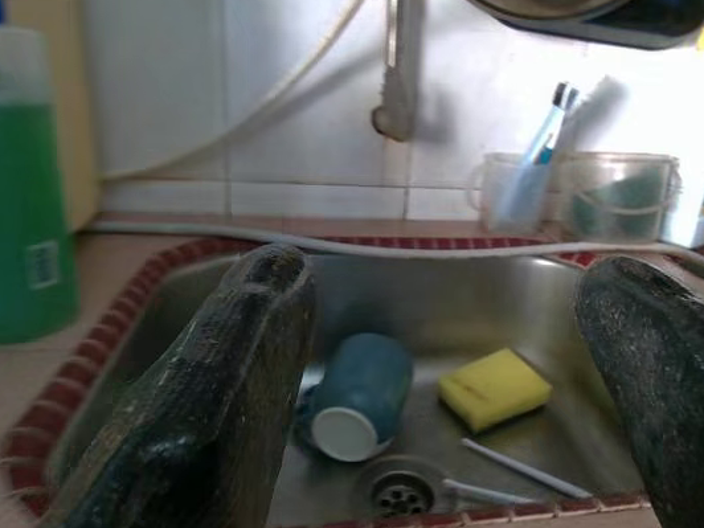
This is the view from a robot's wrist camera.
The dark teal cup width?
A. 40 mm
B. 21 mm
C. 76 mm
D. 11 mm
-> C.
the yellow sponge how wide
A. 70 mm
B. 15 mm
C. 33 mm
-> A.
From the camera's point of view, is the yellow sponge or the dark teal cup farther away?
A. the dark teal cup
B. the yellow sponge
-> B.
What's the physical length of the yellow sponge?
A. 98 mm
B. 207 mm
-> A.
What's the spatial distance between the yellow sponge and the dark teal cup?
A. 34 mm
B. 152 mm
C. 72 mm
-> B.
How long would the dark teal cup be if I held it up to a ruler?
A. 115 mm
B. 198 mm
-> A.
